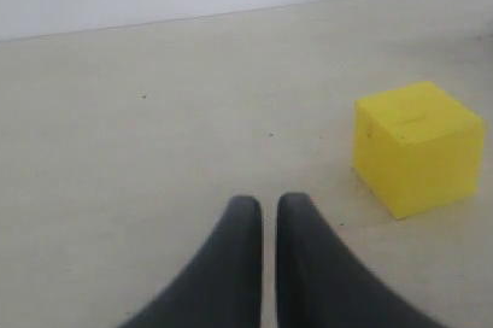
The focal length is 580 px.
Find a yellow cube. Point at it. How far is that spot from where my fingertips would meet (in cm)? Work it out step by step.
Where the fingertips would meet: at (261, 238), depth ≈ 12.1 cm
Yellow cube: at (417, 138), depth ≈ 36.2 cm
Forward = object depth - fingertip depth = 36.2 - 12.1 = 24.1 cm
Right of the fingertips ≈ 9.7 cm
Down from the fingertips ≈ -0.6 cm
Total distance = √(forward² + right² + down²) = √(24.1² + 9.7² + (-0.6)²) = 26.0 cm
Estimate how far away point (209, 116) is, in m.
0.49
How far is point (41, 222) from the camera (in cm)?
38.9
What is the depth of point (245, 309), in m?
0.08
